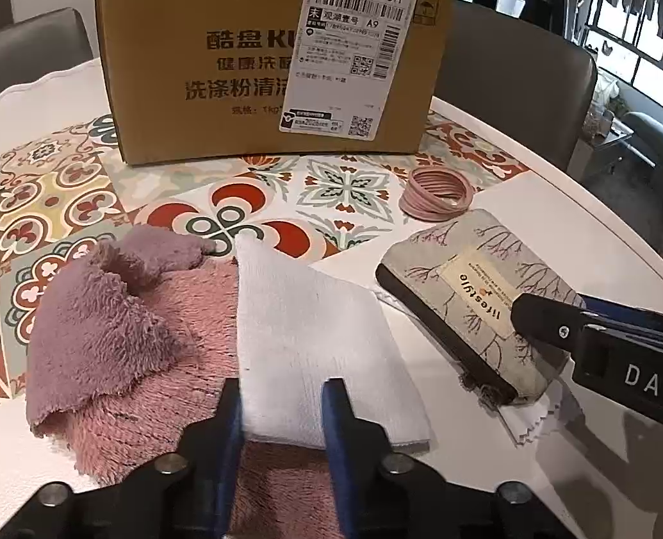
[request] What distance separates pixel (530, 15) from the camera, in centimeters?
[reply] 325.1 centimeters
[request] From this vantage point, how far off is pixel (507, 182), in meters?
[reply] 0.311 meters
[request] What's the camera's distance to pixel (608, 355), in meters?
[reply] 0.094 meters
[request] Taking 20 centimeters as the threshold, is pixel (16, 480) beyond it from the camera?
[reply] Nope
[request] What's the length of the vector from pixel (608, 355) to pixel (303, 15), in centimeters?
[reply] 23.7 centimeters
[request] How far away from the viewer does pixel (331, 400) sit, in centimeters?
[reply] 10.5 centimeters
